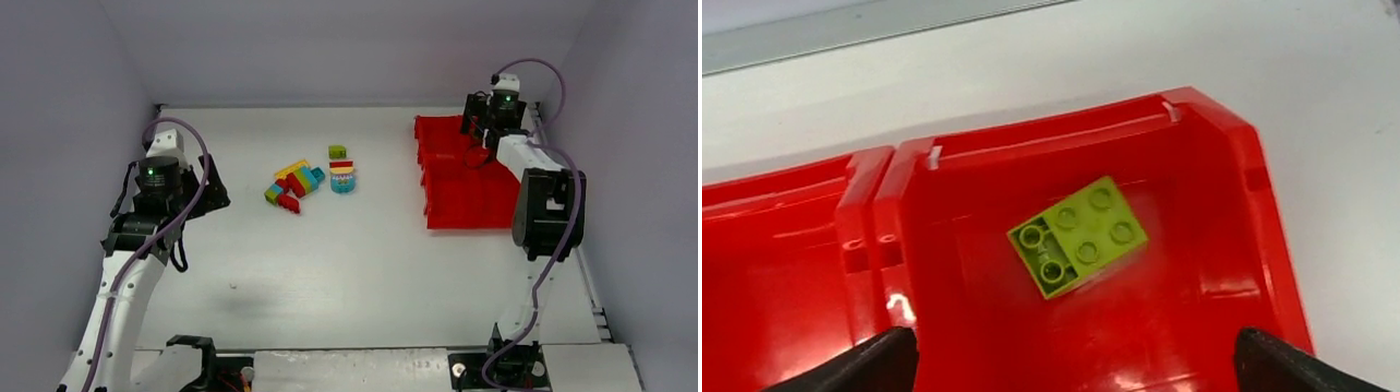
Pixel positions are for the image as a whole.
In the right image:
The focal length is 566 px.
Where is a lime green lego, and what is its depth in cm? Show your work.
Position in the image: (1077, 234)
Opposite edges: (1028, 268), (1130, 208)
Apparent size = sqrt((1130 - 1028)**2 + (268 - 208)**2) = 118 px
True size ~ 4.7 cm
Depth = focal length * true size / apparent size = 566 * 4.7 / 118 = 22.5 cm
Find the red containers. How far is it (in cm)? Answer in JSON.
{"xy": [1249, 222], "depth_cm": 16.9}
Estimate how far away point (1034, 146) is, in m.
0.209
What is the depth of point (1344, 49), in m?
0.262
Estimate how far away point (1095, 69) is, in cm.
26.0
